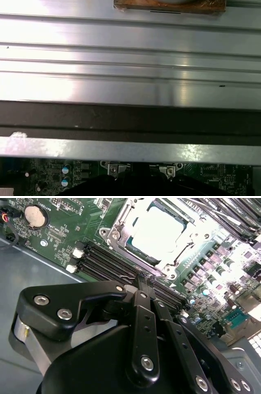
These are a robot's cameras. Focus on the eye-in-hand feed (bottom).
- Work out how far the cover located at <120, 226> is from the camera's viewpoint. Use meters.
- 0.164 meters
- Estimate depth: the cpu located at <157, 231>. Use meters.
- 0.162 meters
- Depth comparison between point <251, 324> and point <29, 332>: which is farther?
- Point <251, 324>
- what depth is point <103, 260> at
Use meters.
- 0.185 meters
